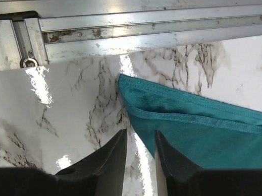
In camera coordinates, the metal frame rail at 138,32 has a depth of 7.0 inches.
